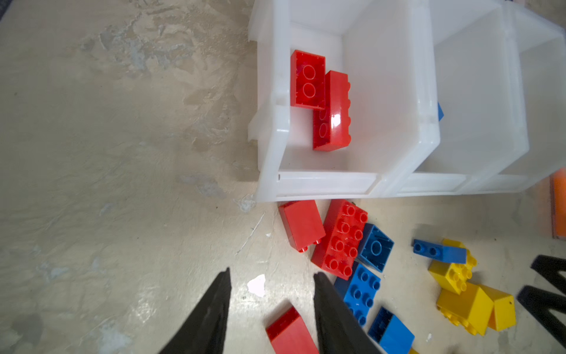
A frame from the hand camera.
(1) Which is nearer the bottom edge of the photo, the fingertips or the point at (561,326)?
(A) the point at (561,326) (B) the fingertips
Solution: A
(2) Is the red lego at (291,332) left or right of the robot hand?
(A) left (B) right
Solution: B
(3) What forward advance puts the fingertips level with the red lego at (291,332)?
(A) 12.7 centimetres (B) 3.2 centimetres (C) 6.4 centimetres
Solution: B
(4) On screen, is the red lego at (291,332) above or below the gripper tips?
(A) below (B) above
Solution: A
